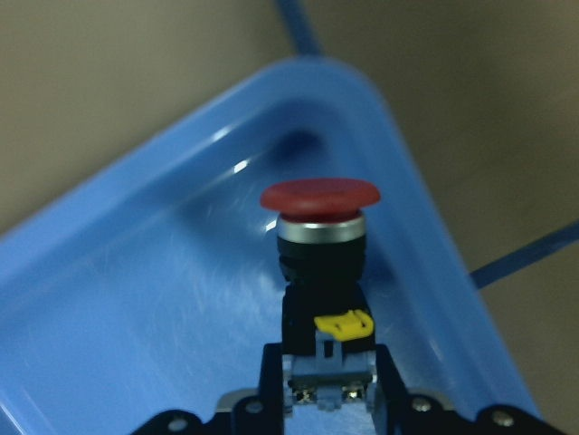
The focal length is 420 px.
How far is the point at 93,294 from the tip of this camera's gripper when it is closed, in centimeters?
13.9

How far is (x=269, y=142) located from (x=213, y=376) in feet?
0.438

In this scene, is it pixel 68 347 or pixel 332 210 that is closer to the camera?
pixel 332 210

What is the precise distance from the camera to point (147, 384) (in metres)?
0.237

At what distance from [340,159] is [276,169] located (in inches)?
1.28

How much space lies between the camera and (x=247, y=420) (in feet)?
0.352

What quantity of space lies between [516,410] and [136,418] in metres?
0.210

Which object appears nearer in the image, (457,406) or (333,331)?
(333,331)

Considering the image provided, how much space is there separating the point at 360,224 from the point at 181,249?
0.385 feet

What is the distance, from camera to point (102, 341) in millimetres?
233

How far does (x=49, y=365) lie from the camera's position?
23.6 cm

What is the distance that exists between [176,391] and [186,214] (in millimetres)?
103

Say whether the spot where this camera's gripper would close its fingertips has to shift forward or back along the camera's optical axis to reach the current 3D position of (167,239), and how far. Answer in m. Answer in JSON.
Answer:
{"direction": "forward", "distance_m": 0.061}

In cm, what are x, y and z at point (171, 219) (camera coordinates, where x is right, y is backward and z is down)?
(-6.3, -22.0, 0.0)

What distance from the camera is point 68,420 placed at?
242 millimetres

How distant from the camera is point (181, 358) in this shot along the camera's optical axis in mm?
234

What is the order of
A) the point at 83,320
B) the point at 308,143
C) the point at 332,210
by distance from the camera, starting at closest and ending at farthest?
the point at 332,210 < the point at 308,143 < the point at 83,320

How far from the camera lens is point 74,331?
0.232 meters

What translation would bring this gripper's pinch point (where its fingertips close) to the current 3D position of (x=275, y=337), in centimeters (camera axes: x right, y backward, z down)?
(-2.2, -7.4, 0.8)

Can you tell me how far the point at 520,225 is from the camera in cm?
21.8

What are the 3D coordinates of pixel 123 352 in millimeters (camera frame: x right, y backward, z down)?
(-94, -234, 74)

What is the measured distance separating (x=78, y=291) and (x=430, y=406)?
19.3 cm

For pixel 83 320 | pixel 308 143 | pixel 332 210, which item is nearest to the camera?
pixel 332 210

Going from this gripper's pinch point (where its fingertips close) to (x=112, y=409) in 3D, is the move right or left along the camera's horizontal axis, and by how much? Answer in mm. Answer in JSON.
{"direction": "left", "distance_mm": 115}

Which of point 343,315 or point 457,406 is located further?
point 457,406

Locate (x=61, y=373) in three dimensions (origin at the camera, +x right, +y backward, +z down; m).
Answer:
(-0.130, -0.237, 0.087)

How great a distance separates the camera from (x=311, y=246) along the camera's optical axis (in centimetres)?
13.8
